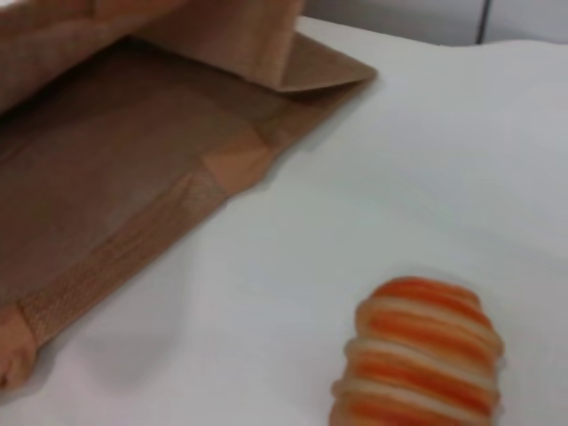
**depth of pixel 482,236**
280 mm

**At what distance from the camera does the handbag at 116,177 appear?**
335 mm

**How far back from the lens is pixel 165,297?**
287 mm

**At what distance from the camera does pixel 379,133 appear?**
329 mm

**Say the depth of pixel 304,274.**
283 mm

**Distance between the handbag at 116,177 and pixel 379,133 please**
164 mm

